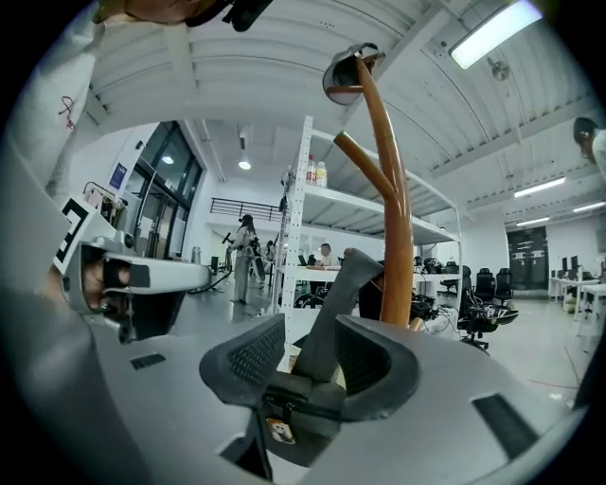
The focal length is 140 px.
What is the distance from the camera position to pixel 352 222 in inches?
46.28

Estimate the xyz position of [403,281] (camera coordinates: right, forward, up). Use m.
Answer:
(0.103, 0.132, -0.039)

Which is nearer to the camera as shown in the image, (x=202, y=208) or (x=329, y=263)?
(x=329, y=263)

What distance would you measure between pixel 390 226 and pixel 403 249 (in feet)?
0.10

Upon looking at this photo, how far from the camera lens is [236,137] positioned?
3.67 m

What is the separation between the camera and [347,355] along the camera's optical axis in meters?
0.09

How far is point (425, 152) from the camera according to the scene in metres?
1.67

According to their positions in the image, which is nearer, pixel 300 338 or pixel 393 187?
pixel 393 187

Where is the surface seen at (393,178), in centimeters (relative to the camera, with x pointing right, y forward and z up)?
(10.6, 15.0, 8.2)

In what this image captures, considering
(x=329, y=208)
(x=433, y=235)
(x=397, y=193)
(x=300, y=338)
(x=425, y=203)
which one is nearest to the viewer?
(x=397, y=193)

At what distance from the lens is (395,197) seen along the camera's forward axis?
0.485 feet

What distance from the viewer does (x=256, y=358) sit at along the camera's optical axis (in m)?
0.07

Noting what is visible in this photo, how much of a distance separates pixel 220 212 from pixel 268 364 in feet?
22.83

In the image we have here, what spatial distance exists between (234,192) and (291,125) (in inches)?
215.71

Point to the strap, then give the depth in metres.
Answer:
(336,304), 0.173 metres

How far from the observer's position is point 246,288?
246.2 centimetres

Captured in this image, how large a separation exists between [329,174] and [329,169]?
0.268 feet

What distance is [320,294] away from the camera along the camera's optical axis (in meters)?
2.00
